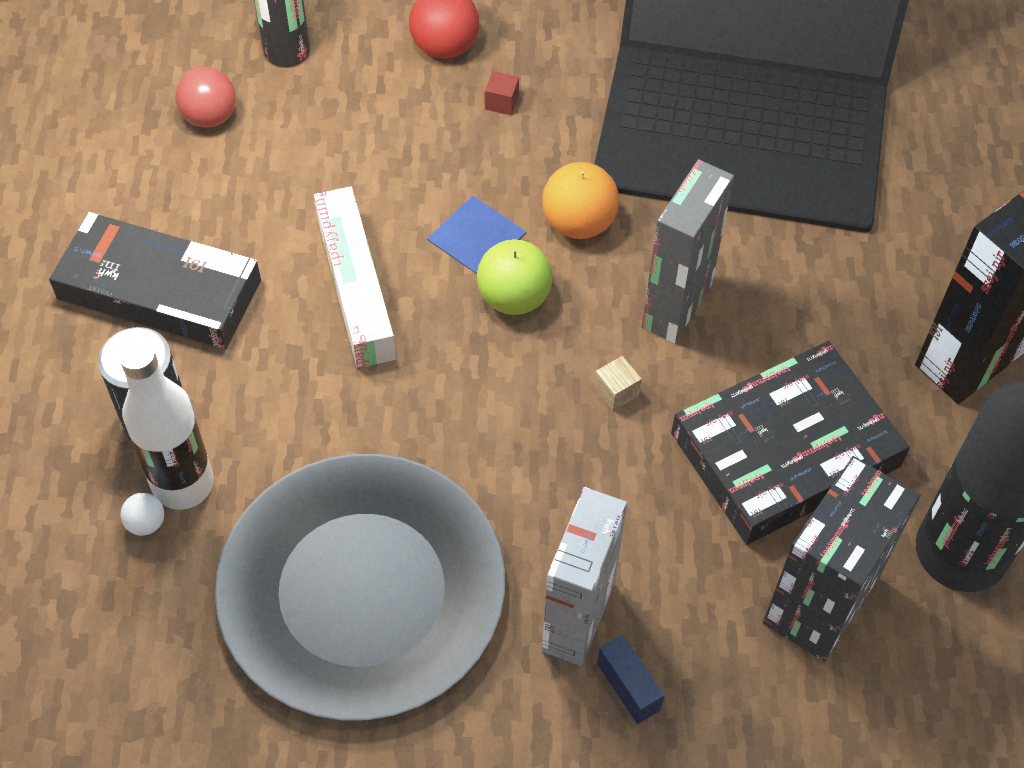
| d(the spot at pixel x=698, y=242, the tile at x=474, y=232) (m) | 0.29 |
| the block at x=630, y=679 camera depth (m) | 1.40 |
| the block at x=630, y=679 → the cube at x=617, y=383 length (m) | 0.31 |
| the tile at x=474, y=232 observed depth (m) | 1.69 |
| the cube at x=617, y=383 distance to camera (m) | 1.56 |
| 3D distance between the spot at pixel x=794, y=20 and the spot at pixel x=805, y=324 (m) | 0.36 |
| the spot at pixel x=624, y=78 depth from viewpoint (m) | 1.79 |
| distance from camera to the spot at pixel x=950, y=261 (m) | 1.68 |
